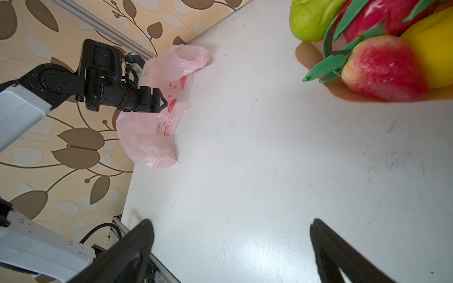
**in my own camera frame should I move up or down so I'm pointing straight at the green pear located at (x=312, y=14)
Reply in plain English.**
Nudge it up.

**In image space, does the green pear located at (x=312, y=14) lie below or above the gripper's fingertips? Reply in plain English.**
The green pear located at (x=312, y=14) appears above the gripper's fingertips in the camera image.

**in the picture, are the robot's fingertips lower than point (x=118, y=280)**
No.

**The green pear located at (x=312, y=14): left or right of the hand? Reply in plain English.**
Right for the green pear located at (x=312, y=14).

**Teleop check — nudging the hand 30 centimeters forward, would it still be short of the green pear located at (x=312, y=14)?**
No.

